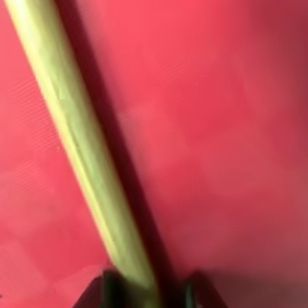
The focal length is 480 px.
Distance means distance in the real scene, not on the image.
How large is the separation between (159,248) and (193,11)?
4.5cm

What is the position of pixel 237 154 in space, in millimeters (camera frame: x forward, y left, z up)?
(86, -15, 0)

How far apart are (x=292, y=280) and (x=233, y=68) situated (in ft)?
0.151

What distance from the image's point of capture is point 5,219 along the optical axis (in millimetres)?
91

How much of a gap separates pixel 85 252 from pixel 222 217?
2.8cm

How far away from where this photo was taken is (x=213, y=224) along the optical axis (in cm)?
9.2

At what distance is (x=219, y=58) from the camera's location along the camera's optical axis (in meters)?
0.079

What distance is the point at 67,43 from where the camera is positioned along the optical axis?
0.076 metres

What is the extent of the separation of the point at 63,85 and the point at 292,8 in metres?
0.039

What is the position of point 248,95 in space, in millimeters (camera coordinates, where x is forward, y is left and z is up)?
(81, -16, 10)

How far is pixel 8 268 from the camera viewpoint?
0.096 metres

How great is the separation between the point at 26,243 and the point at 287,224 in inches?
1.98

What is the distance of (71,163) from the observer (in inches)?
3.31

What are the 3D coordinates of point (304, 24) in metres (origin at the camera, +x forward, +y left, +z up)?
(0.076, -0.024, 0.021)

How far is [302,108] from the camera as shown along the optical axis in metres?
0.082

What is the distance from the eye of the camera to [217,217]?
0.300 feet

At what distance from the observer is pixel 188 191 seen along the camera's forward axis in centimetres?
8.9
